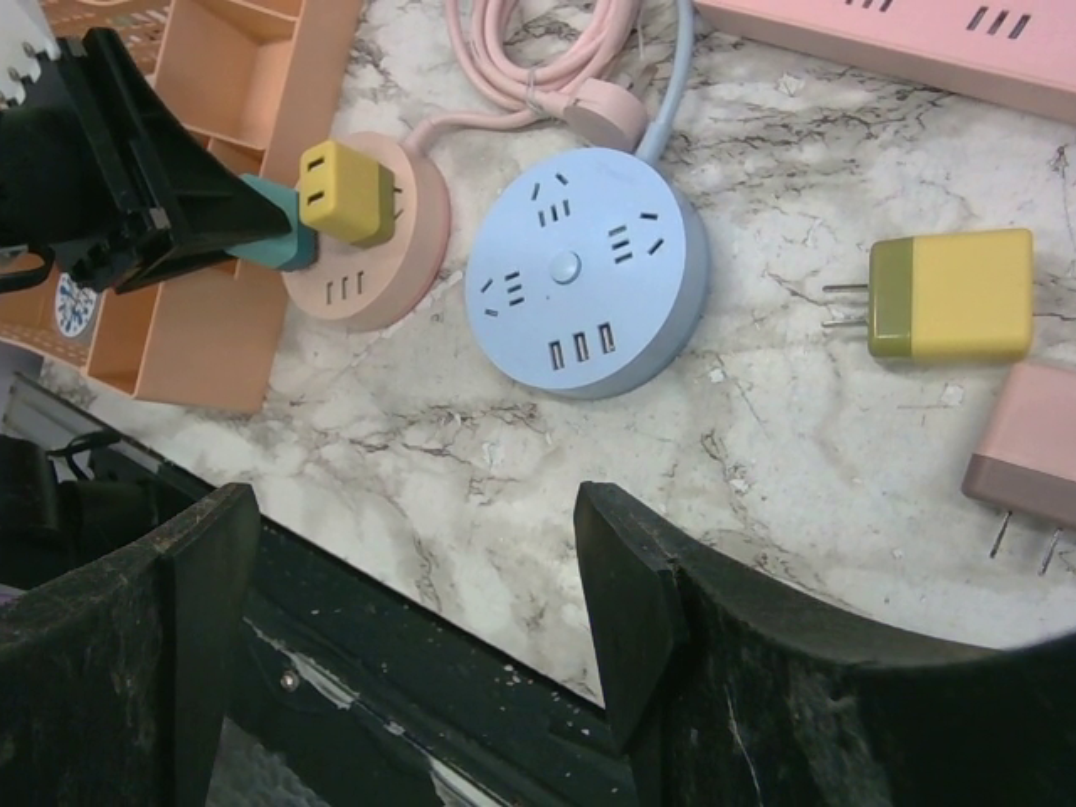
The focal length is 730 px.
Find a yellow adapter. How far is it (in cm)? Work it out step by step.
Location: (348, 184)
Endpoints: (347, 147), (347, 242)
Span in the image = 242 - 147 = 95 px
Actual span ≈ 4.6 cm
Distance = focal length × actual span / span in the image = 730 × 4.6 / 95 = 35.3 cm
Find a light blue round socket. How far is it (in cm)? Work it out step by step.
Location: (585, 273)
Endpoints: (553, 392), (625, 153)
Span in the image = √((625 - 553)² + (392 - 153)²) = 250 px
Actual span ≈ 10.5 cm
Distance = focal length × actual span / span in the image = 730 × 10.5 / 250 = 30.7 cm
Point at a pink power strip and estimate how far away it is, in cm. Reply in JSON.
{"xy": [1051, 58], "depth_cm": 22.2}
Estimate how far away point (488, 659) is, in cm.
35.4
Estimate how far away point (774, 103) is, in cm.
30.0
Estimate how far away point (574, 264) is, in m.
0.314
